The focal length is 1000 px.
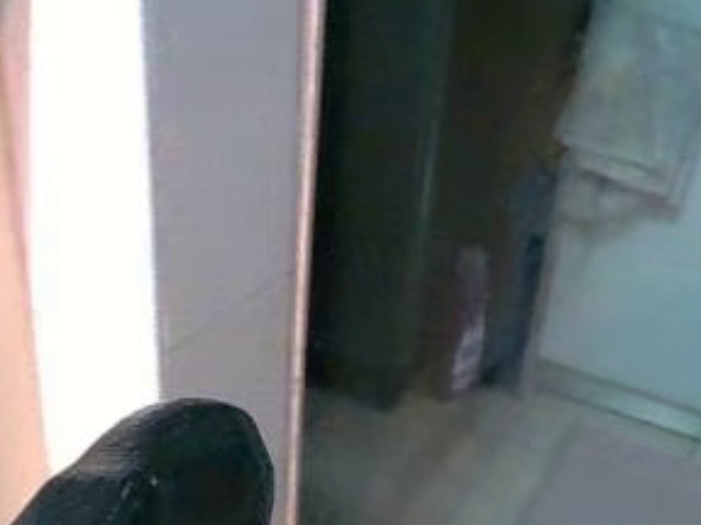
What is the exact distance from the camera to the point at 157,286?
552 mm

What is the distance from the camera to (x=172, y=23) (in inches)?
19.05

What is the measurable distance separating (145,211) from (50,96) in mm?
85

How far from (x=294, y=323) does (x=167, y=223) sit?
3.38 inches

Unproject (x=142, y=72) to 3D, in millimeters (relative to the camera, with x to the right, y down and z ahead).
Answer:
(-93, -87, 488)

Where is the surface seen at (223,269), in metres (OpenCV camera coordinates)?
(-0.066, 0.005, 0.553)

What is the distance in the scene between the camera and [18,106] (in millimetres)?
448

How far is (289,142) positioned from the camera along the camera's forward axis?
20.41 inches

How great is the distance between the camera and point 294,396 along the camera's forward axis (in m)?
0.59

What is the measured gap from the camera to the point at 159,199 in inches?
20.79

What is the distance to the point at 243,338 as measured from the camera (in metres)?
0.57

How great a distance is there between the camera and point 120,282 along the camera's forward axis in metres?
0.53

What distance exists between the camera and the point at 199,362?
1.917ft

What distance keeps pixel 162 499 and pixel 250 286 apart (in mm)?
479

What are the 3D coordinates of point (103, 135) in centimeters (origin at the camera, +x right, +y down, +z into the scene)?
(-11.0, -5.7, 48.3)
